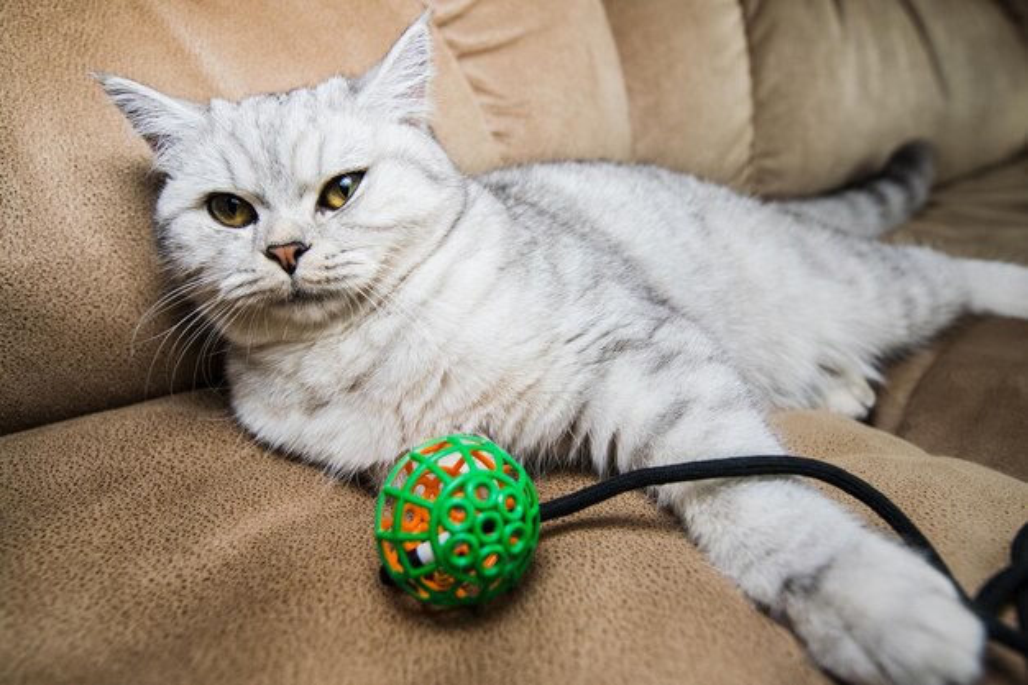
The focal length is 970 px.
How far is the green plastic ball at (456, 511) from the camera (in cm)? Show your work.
Edges: (456, 435), (456, 606)
Physical size ≈ 4.7 cm
Apparent size = 606 - 435 = 171 px
Depth = focal length · physical size / apparent size = 970 · 4.7 / 171 = 26.7 cm
